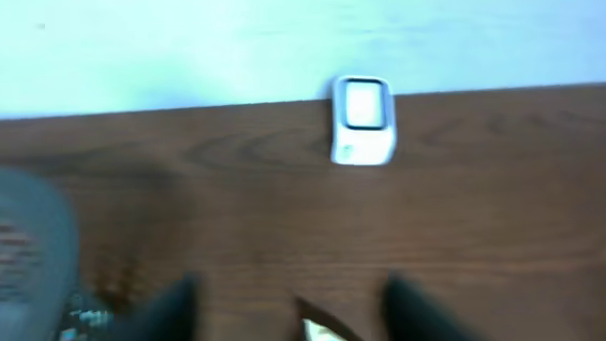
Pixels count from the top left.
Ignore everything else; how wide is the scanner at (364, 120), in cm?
Somewhere near 9.3cm.
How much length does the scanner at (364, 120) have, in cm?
I'd say 13.5cm.
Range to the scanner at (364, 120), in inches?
I'd say 20.4in.
